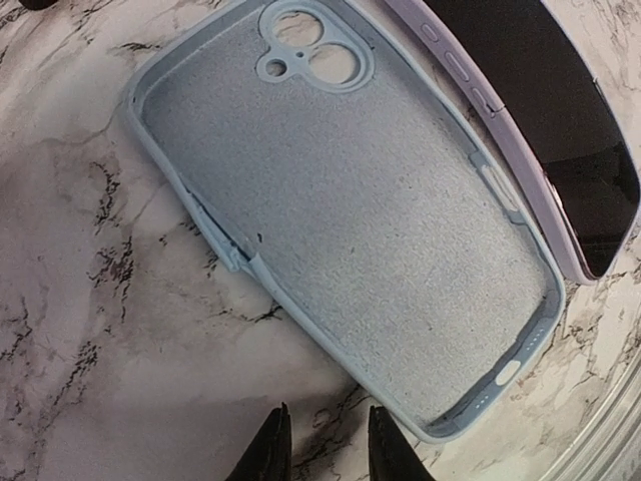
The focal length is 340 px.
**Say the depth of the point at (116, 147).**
8.5 centimeters

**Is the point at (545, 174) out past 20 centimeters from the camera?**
No

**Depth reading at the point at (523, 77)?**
9.4 centimeters

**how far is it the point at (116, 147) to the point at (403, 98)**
8.9 centimeters

